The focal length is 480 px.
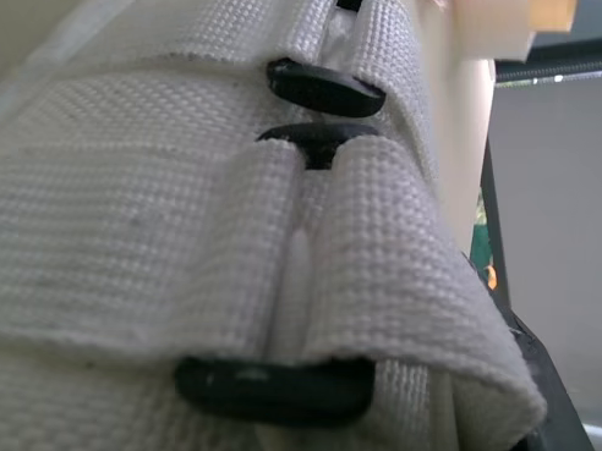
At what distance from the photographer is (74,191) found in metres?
0.07

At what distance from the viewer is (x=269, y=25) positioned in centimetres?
7.2

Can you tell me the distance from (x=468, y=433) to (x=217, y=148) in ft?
0.17

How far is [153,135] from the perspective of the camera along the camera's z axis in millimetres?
65

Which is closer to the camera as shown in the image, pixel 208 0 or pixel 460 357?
pixel 460 357

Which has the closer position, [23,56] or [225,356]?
[225,356]

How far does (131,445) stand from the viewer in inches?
2.35

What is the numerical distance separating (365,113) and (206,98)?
2.2 centimetres

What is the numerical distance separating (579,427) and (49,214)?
7.9cm

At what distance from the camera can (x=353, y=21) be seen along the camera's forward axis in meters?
0.08

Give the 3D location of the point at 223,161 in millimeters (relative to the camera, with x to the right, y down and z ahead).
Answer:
(-10, -8, 64)

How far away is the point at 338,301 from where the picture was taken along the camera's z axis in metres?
0.06

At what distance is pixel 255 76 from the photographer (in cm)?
6.9

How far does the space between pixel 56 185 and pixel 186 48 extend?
1.01 inches

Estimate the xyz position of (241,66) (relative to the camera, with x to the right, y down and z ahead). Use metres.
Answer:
(-0.008, -0.022, 0.068)

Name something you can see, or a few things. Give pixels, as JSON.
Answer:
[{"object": "white woven straps", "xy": [185, 230]}]

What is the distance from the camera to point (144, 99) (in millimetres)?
68
